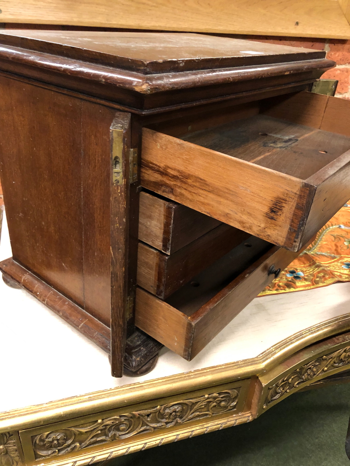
Prompt: Please tell me the depth of the brass hinge at pixel column 133, row 165 as seen from the camera. Round it.
Response: 0.63 m

Prompt: which is bigger between the brass hinge at pixel column 133, row 165 and the carved gilt ornament at pixel column 134, row 423
Response: the carved gilt ornament

Prompt: What is the distance between the camera and the carved gilt ornament at pixel column 134, row 423? Round it.
Response: 0.75 m

Prompt: Find the real distance, not the image one, between the carved gilt ornament at pixel column 134, row 423 and the brass hinge at pixel column 133, row 165. Round it.
Response: 0.37 m

